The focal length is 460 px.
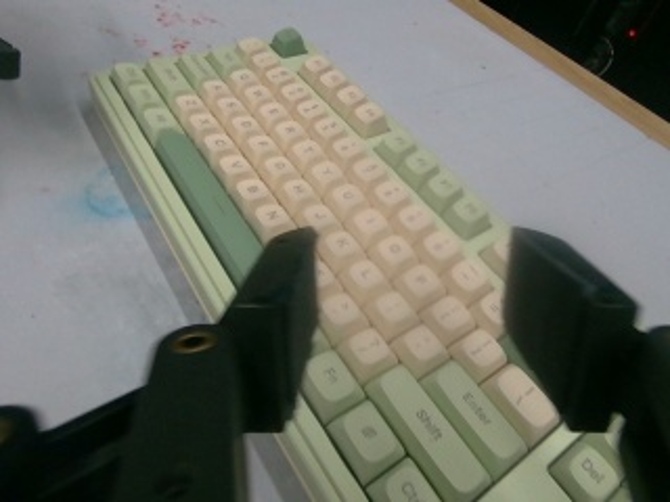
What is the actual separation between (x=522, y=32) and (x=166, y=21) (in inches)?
15.53

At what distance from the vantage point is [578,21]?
4.861 ft

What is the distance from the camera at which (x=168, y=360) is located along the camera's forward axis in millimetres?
68

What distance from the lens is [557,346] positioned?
0.080 meters

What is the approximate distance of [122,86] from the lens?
0.263m

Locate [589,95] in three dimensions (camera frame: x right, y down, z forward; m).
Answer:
(0.256, -0.157, 0.433)

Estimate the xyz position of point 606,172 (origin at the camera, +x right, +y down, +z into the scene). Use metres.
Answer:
(0.204, -0.059, 0.324)

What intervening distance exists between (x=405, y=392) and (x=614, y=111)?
0.401 metres

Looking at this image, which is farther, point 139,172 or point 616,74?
point 616,74

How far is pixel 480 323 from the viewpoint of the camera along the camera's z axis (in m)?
0.183

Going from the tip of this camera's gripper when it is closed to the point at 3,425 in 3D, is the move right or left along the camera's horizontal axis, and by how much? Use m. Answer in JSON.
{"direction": "left", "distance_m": 0.060}

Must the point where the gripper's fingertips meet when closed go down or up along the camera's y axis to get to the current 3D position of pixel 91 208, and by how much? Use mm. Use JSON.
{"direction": "up", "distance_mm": 28}

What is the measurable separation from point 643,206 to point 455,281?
20.7cm

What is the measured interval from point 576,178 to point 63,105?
33.8 centimetres

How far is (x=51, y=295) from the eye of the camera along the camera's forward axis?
0.202 m

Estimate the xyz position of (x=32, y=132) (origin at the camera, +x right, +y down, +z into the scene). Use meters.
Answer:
(-0.166, -0.065, 0.266)

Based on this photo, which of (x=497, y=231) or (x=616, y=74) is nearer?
(x=497, y=231)

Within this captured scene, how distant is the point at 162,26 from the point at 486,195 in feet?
0.922

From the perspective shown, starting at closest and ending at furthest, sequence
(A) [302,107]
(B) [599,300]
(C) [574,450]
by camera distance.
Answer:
(B) [599,300], (C) [574,450], (A) [302,107]

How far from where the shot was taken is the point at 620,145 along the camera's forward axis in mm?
352

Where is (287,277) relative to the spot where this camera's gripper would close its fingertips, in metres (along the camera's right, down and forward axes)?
(-0.027, -0.002, -0.030)

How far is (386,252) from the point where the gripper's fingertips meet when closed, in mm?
90

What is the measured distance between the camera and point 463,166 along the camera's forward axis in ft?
0.994

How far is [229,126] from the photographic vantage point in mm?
250

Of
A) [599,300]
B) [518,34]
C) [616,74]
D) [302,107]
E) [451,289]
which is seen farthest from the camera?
[616,74]

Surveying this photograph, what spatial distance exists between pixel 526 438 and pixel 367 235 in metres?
0.104

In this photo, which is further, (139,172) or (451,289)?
(139,172)
